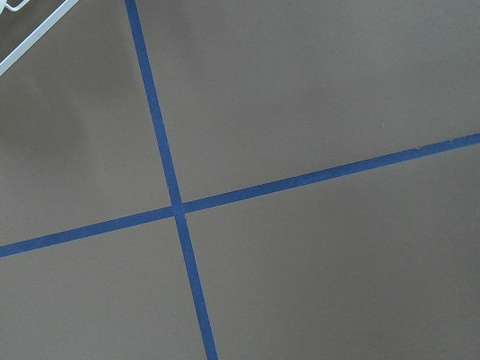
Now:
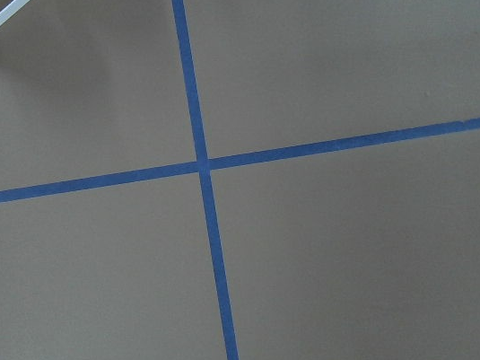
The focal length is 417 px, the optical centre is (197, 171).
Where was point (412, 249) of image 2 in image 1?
[384, 273]
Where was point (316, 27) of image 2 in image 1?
[272, 73]
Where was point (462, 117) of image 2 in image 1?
[417, 144]
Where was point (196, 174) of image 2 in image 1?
[172, 218]
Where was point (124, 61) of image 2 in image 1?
[97, 118]
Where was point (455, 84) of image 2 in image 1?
[407, 115]
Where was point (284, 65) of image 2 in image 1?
[246, 111]
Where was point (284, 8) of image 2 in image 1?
[242, 59]
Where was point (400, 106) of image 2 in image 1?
[358, 139]
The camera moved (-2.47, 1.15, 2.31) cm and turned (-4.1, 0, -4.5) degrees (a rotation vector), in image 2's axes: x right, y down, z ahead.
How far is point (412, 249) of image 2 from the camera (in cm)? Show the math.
Match in image 1: (384, 273)
Lens distortion: small
With the camera's turn undone = (384, 273) rotated by (4.1, 0, 4.5) degrees = (374, 256)
Disparity in x = 374 - 412 = -38 px
Pixels from centre = 374 - 197 = 177 px
Depth = (focal length * move right - pixels from centre * move ahead) / disparity = (417 * (-2.47) - 177 * 2.31) / (-38) = (-1029.99 - 408.87) / (-38) = -1438.86 / (-38) = 37.9 cm
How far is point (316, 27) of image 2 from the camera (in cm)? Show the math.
Match in image 1: (272, 73)
Lens distortion: small
With the camera's turn undone = (272, 73) rotated by (4.1, 0, 4.5) degrees = (282, 47)
Disparity in x = 282 - 316 = -34 px
Pixels from centre = 282 - 197 = 85 px
Depth = (focal length * move right - pixels from centre * move ahead) / disparity = (417 * (-2.47) - 85 * 2.31) / (-34) = (-1029.99 - 196.35) / (-34) = -1226.34 / (-34) = 36.1 cm
